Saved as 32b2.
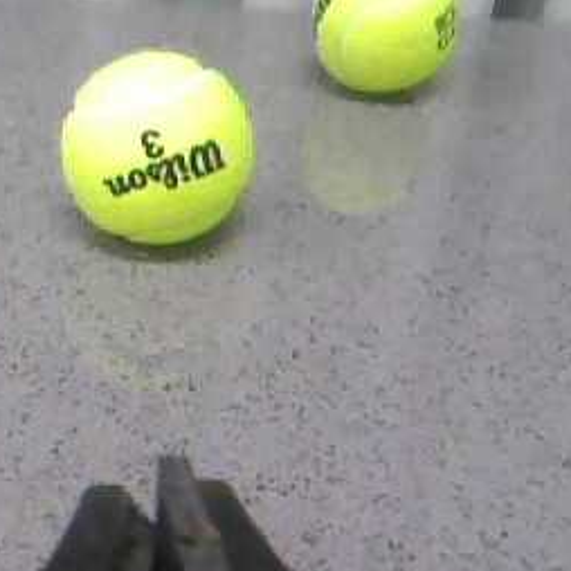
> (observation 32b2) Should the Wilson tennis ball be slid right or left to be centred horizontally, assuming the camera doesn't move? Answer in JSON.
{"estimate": "right"}
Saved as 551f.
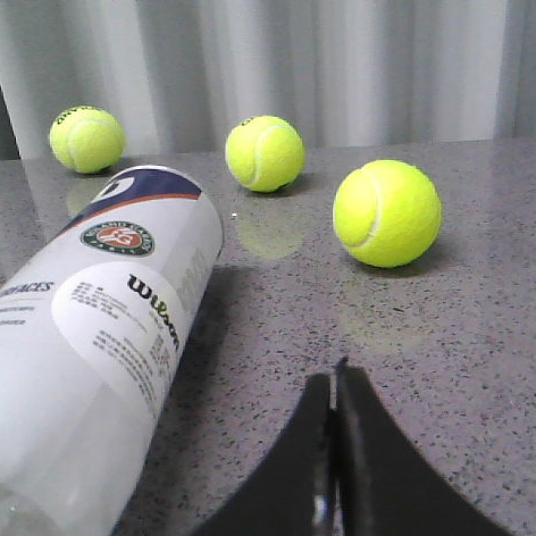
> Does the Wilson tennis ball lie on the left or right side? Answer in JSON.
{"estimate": "left"}
